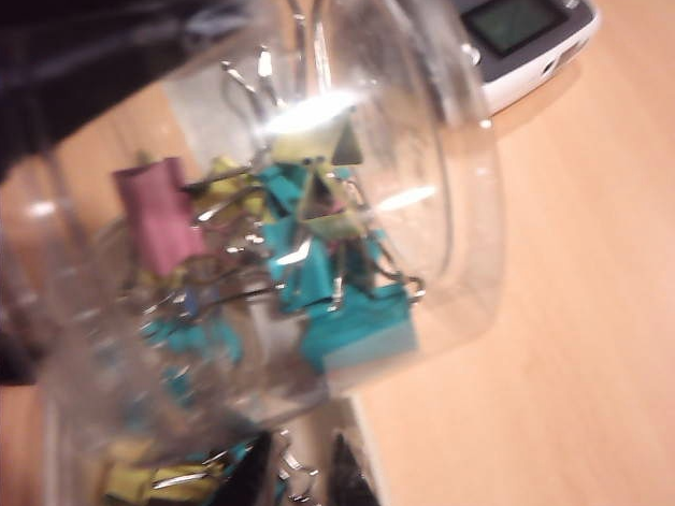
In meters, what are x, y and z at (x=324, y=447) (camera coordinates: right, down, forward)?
(-0.006, 0.088, 0.222)

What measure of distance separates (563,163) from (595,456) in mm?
192

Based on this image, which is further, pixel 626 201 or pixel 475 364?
pixel 626 201

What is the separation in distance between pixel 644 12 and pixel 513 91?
0.743ft

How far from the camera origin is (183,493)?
197 millimetres

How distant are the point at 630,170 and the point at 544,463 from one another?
21.7cm

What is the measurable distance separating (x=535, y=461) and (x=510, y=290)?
9.2 cm

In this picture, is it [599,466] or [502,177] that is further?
[502,177]

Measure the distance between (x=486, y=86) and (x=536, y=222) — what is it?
0.09 metres

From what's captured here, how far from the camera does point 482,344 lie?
262mm

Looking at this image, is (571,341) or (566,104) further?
(566,104)

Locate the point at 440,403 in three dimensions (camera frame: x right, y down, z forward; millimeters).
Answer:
(51, 75, 244)

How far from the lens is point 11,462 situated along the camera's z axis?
0.718 feet

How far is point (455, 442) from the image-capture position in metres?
0.23

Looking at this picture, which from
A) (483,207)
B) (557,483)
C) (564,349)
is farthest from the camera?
(483,207)

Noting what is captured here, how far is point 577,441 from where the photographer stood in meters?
0.24

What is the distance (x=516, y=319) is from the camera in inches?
10.69

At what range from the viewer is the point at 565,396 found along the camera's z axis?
0.25 meters

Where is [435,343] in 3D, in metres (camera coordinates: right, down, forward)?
(0.053, 0.048, 0.261)

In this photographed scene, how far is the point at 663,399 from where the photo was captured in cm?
25.2

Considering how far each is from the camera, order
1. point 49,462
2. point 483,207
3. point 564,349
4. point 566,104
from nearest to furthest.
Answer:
point 49,462 < point 564,349 < point 483,207 < point 566,104

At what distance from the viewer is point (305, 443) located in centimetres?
22.3

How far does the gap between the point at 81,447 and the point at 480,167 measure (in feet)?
0.89
